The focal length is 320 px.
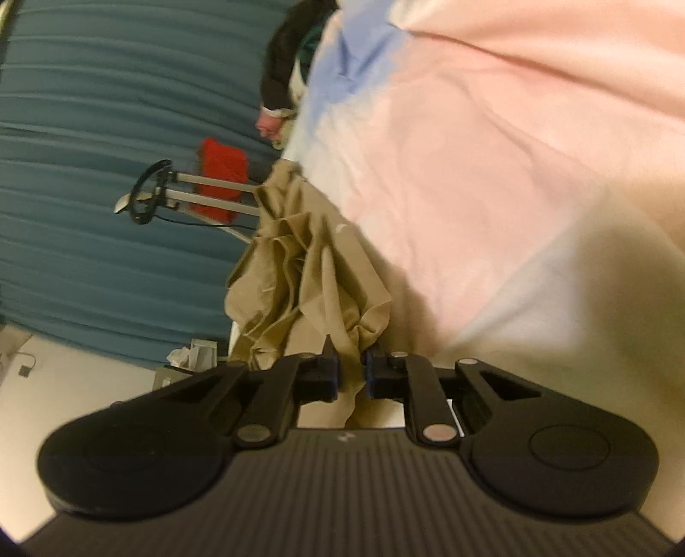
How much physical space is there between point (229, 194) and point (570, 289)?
1.23m

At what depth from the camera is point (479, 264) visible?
14.0 cm

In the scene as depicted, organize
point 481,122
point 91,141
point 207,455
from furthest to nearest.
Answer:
point 91,141, point 481,122, point 207,455

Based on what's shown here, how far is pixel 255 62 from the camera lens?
47.05 inches

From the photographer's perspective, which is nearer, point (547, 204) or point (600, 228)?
point (600, 228)

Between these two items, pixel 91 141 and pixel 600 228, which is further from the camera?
pixel 91 141

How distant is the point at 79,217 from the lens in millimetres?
1250

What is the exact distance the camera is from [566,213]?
10.1cm

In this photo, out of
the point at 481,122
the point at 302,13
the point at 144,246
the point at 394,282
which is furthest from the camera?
the point at 144,246

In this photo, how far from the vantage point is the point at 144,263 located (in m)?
1.50

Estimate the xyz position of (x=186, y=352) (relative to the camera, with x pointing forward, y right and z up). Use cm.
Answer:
(169.6, -97.8, -52.6)

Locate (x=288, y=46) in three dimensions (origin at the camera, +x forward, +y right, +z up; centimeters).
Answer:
(87.7, -20.1, 74.4)

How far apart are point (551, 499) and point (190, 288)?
186.7 cm

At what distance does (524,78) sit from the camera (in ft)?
0.40

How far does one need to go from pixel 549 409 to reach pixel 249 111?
1542mm

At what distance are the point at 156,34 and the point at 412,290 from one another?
162.5cm

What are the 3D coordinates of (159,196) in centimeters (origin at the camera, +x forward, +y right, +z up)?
(91.3, -63.0, 23.2)

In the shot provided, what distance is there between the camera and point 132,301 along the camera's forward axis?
1566 mm

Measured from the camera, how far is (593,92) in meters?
0.09

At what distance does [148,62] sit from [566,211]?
1654mm

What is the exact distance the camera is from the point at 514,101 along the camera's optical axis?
0.13 meters

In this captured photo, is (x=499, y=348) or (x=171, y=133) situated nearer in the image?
(x=499, y=348)

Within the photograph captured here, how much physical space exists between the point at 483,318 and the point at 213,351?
72.34 inches
